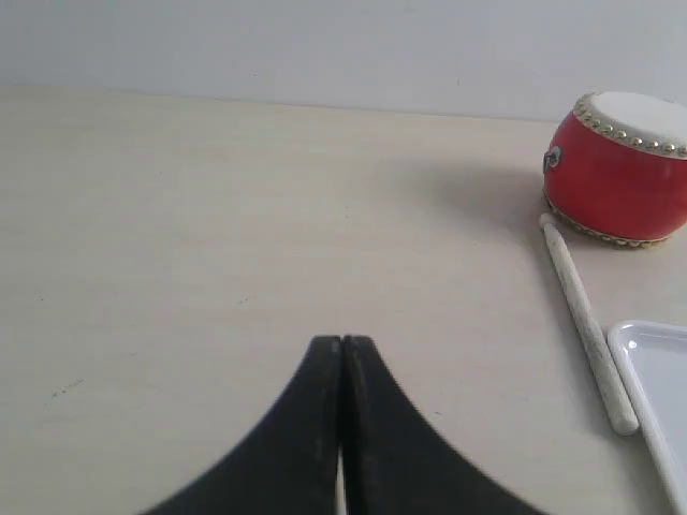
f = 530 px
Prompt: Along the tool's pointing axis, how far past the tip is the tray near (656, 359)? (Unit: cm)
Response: Roughly 21.0 cm.

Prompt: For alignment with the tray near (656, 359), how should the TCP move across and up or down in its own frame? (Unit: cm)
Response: Right 21.3 cm, down 13.7 cm.

